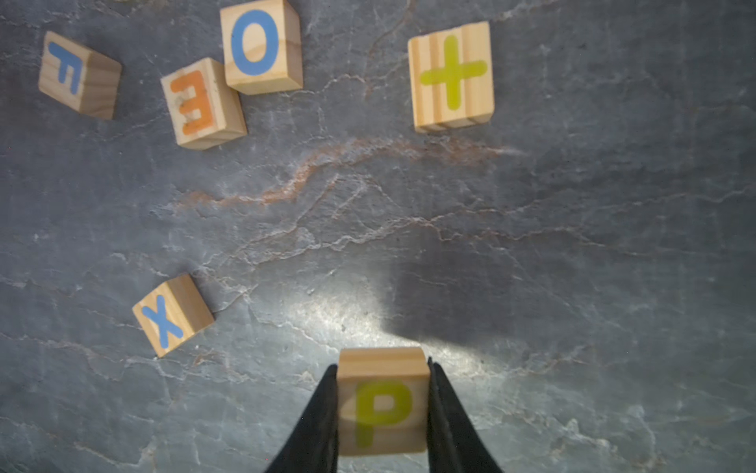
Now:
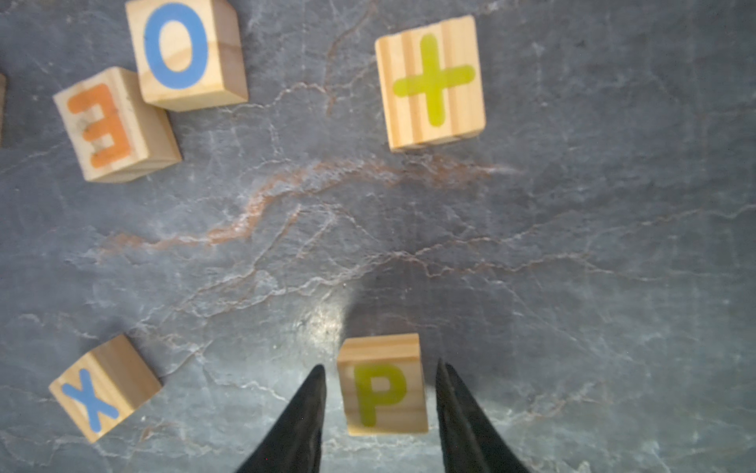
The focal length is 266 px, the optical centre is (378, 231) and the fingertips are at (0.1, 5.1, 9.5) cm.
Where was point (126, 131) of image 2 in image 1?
[211, 107]
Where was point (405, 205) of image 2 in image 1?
[424, 178]
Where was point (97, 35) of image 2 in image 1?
[192, 34]
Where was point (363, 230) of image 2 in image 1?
[388, 198]
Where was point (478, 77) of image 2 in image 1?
[490, 70]
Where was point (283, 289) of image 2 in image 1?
[319, 244]
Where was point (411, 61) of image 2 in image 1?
[436, 56]
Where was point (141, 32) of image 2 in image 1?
[229, 31]
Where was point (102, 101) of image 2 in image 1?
[196, 83]
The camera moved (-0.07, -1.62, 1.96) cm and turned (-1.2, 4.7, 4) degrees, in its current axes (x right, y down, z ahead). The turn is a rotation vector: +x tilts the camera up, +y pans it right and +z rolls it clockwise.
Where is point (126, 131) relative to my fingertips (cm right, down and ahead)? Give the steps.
In image 1: (211, 107)
Lens distortion: small
With the camera's turn undone = (211, 107) rotated by (1.2, -4.7, -4) degrees = (168, 106)
Parallax in x = 168 − 126 = 42 px
Pixels from centre = 168 − 378 = -210 px
Depth = (focal length × move right − pixels from centre × move ahead) / parallax = (266 × (-0.07) − (-210) × 1.96) / 42 = (-18.62 − (-411.6)) / 42 = 392.98 / 42 = 9.4 cm
Right of the camera ≈ -8.9 cm
Down from the camera ≈ -3.3 cm
From the fingertips = (right, down, depth) − fingertips = (-8.9, -3.3, 9.4) − (0.1, 5.1, 9.5) = (-9.0, -8.4, -0.1) cm
If I closed now, would that point be between the fingertips? no
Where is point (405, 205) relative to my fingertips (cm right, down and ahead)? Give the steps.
In image 1: (424, 178)
Lens distortion: small, but non-square pixels can throw off triangulation
Estimated depth ≈ 9.8 cm
Right of the camera = (x − centre x) × depth / focal length = (405 − 378) × 9.8 / 266 = 1.0 cm
Down from the camera = (y − centre y) × depth / focal length = (205 − 231) × 9.8 / 266 = -1.0 cm
From the fingertips = (right, down, depth) − fingertips = (1.0, -1.0, 9.8) − (0.1, 5.1, 9.5) = (0.9, -6.1, 0.3) cm
If I closed now, would that point be between the fingertips? no
